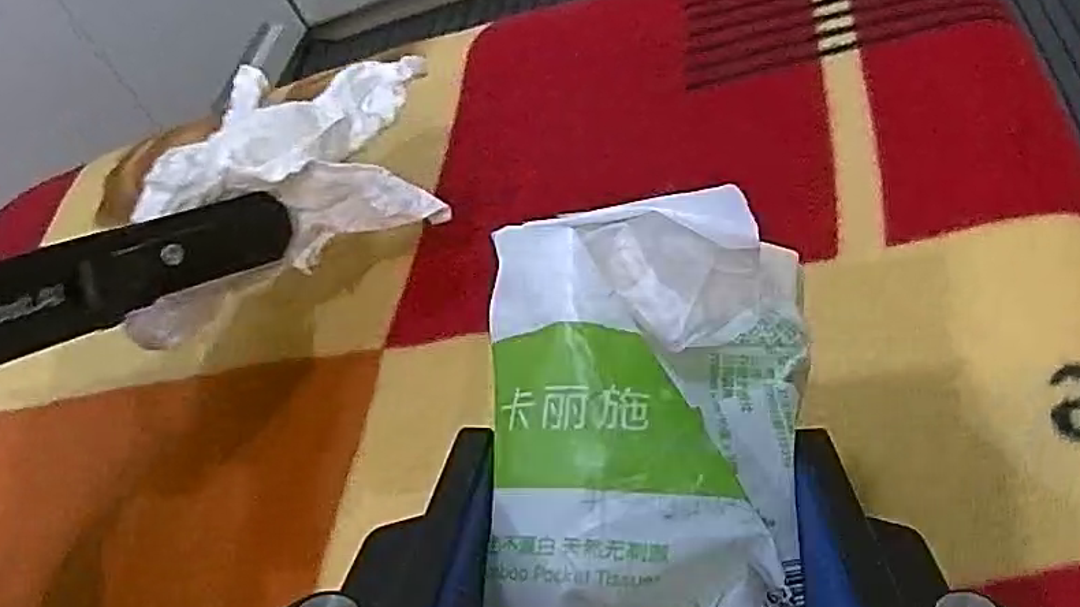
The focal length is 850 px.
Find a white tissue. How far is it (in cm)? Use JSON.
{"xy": [289, 151], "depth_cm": 21.0}
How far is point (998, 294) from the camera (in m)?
0.17
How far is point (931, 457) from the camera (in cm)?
15.7
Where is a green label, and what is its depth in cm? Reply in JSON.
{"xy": [592, 416], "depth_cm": 10.7}
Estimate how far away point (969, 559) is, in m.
0.14
